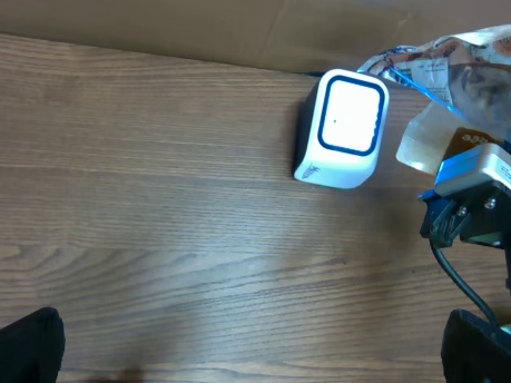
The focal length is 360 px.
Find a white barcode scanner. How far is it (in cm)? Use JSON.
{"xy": [344, 107], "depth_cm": 41.6}
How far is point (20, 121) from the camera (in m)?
0.414
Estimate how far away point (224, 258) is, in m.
0.425
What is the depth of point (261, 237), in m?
0.440
